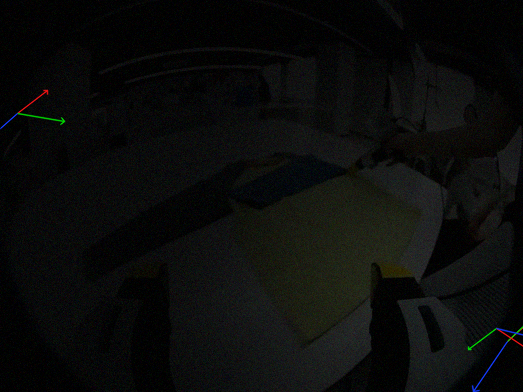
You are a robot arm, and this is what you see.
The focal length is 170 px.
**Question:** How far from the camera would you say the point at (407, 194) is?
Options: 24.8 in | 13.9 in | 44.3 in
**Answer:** 13.9 in

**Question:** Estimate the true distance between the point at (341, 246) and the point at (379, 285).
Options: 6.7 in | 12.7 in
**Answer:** 6.7 in

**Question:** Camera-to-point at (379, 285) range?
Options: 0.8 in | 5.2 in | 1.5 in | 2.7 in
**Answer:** 2.7 in

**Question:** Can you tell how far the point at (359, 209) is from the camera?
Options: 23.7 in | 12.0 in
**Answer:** 12.0 in

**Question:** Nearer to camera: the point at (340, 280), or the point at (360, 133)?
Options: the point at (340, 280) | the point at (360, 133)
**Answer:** the point at (340, 280)

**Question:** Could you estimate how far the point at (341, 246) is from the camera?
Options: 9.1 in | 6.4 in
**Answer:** 9.1 in

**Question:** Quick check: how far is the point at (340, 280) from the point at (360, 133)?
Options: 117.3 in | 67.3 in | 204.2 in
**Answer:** 204.2 in

